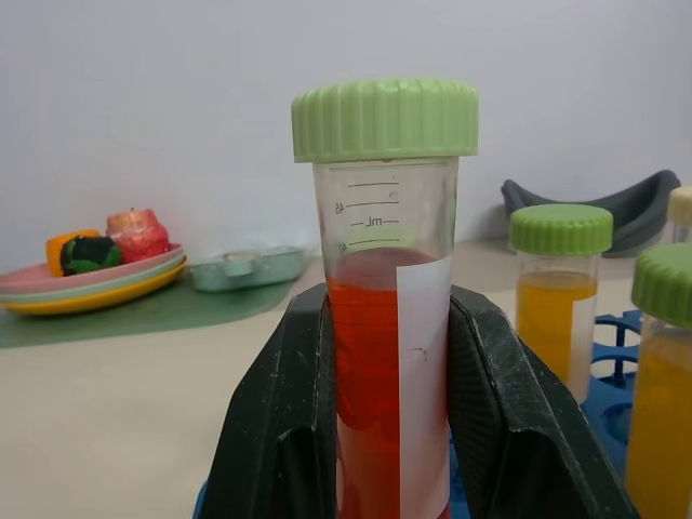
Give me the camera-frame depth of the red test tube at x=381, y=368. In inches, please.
3 in, roughly.
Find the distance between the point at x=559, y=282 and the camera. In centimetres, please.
It's about 16 cm away.
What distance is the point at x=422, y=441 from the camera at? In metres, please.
0.08 m.
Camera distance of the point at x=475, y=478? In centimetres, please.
It's about 7 cm away.
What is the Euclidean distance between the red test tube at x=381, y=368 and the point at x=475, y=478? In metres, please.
Roughly 0.02 m.
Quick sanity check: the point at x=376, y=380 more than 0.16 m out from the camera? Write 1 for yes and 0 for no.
0
